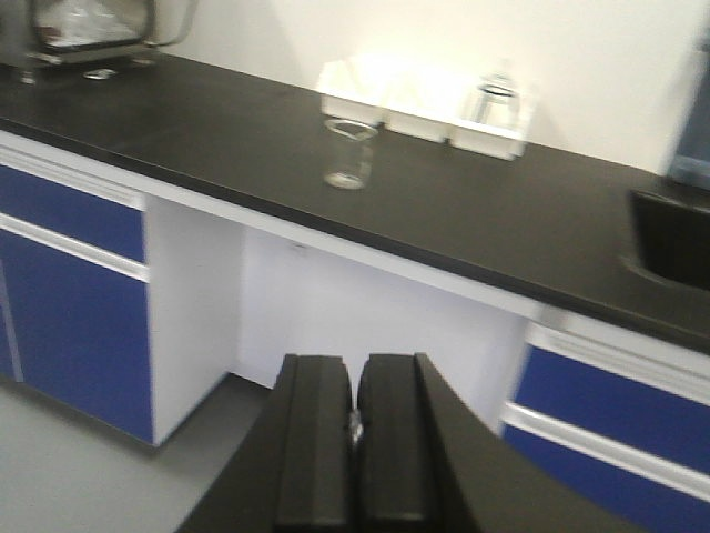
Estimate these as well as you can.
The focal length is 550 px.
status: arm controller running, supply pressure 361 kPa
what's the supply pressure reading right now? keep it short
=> 361 kPa
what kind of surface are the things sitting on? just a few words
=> a black countertop
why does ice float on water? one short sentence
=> ice is less dense than liquid water.
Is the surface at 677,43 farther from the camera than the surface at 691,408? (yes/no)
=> yes
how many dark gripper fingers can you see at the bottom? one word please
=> two
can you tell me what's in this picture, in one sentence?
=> a gripper's two dark fingers point toward a lab-style bench with a black top and blue drawers, with a glass beaker and some white trays on it.
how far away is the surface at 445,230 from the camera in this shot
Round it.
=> 83 centimeters
